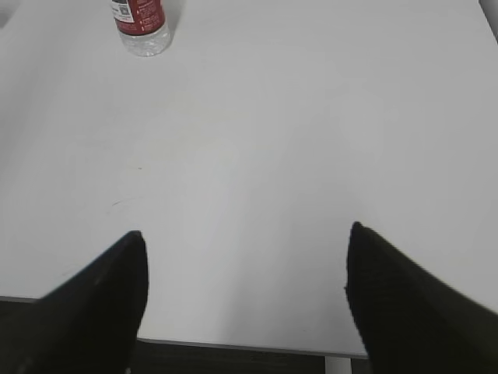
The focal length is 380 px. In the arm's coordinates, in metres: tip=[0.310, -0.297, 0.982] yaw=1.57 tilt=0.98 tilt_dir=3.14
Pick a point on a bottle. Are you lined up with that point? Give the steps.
Bottle: at (141, 26)
Spot straight below the gripper: (242, 347)
Gap right in the picture ≈ -0.120 m
Gap up in the picture ≈ 0.356 m
Picture right, in the arm's axes = (cos(yaw), sin(yaw)) = (cos(1.57), sin(1.57)) = (0.001, 1.000)
Picture up, in the arm's axes = (-sin(yaw), cos(yaw)) = (-1.000, 0.001)
Move = gap right · picture right + gap up · picture up = -0.120 · (0.001, 1.000) + 0.356 · (-1.000, 0.001) = (-0.356, -0.120) m
New position = tip + move = (0.310, -0.297) + (-0.356, -0.120) = (-0.046, -0.417) m
Length of the move = √((-0.356)² + (-0.120)²) = 0.376 m
Lined up (within 0.02 m)? 0.376 ≥ 0.02, so no
